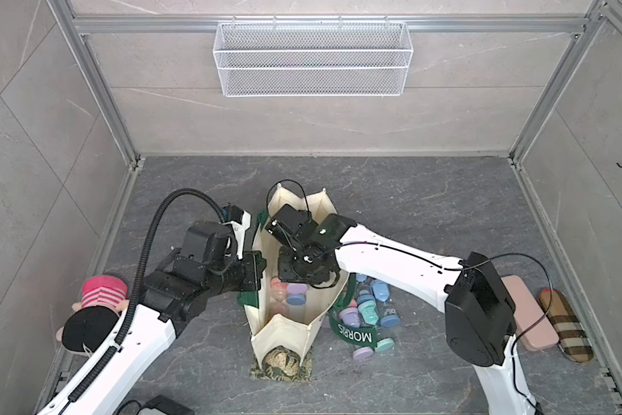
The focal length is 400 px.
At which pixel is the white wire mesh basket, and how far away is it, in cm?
(275, 66), 89.9 cm
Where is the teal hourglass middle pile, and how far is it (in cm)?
(366, 307), 89.1 cm
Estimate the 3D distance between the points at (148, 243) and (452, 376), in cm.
66.7
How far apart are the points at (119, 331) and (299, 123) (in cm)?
81.7
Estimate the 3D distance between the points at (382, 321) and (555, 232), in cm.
60.1
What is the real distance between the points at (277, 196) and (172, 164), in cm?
51.0
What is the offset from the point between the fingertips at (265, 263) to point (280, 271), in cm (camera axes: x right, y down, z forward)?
2.9, 1.5, -0.7
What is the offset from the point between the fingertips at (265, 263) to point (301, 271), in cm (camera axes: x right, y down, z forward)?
7.1, 0.9, -3.8
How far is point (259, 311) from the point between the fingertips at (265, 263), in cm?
10.0
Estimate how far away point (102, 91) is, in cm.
105.8
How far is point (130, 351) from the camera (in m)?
0.477
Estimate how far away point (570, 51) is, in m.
0.991
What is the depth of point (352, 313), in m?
0.886
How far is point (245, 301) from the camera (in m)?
0.711
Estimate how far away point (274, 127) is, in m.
1.192
